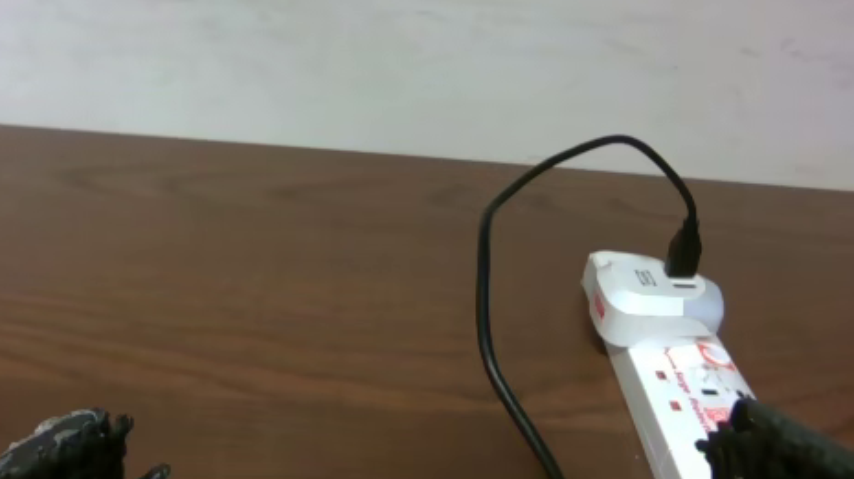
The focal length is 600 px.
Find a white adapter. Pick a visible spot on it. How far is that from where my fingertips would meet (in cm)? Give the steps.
Where the fingertips would meet: at (406, 465), depth ≈ 9.5 cm
White adapter: at (656, 314), depth ≈ 33.1 cm
Forward = object depth − fingertip depth = 33.1 − 9.5 = 23.6 cm
Right of the fingertips ≈ 13.8 cm
Down from the fingertips ≈ 0.3 cm
Straight-line distance = √(forward² + right² + down²) = √(23.6² + 13.8² + 0.3²) = 27.3 cm
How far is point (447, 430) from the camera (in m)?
0.312
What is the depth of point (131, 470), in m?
0.283
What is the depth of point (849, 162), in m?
0.617
